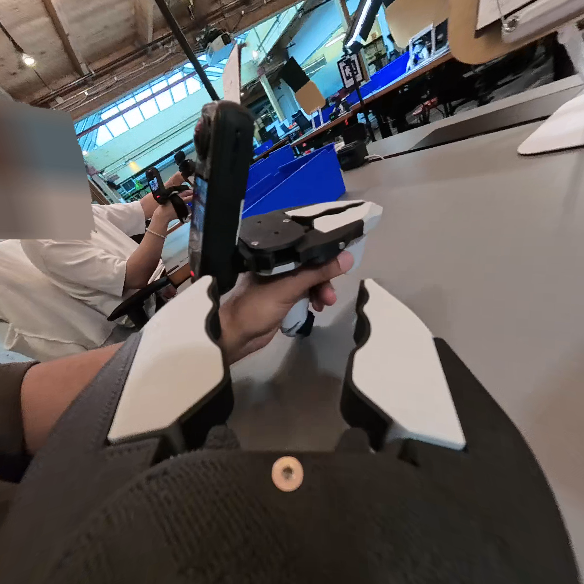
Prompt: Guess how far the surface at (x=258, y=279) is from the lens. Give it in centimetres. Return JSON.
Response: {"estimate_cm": 21.8}

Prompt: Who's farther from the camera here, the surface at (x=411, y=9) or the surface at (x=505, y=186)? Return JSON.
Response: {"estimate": "surface at (x=411, y=9)"}

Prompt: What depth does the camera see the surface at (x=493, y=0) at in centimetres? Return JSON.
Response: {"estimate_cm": 27.0}

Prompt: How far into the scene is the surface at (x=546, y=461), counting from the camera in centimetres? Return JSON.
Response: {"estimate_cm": 12.3}

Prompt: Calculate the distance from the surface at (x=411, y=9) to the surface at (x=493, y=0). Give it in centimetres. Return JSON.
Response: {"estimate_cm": 189.4}

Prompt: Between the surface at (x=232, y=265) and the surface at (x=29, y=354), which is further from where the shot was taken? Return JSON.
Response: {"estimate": "surface at (x=29, y=354)"}

